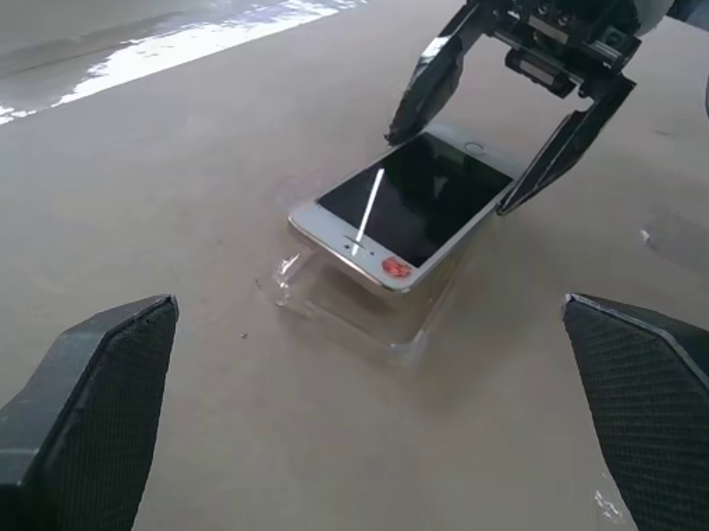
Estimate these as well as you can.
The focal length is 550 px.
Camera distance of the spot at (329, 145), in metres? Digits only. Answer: 0.279
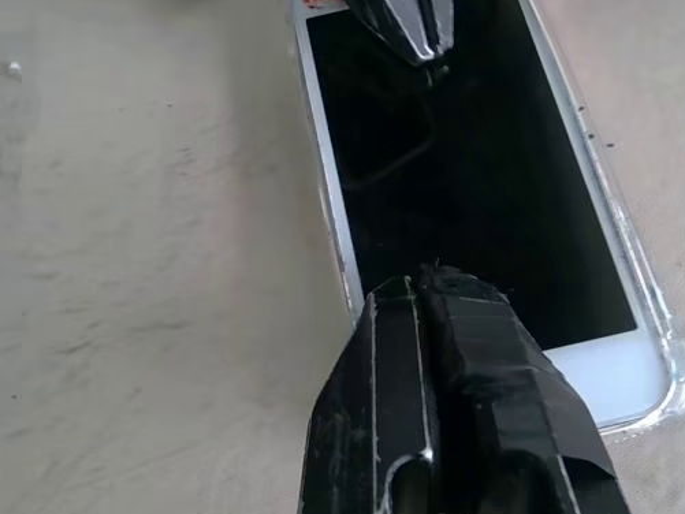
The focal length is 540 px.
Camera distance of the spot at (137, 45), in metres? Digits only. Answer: 0.137
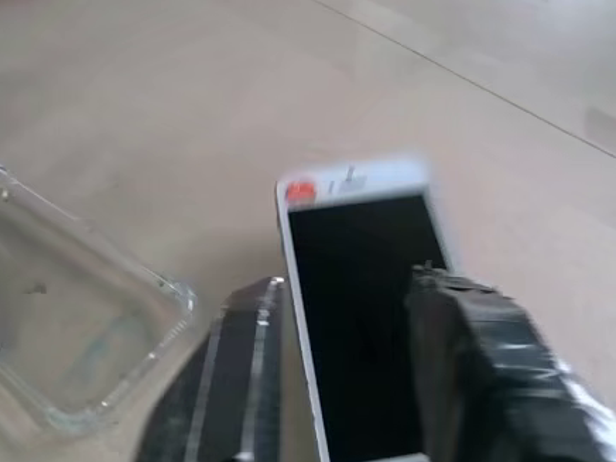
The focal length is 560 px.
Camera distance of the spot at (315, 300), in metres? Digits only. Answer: 0.179
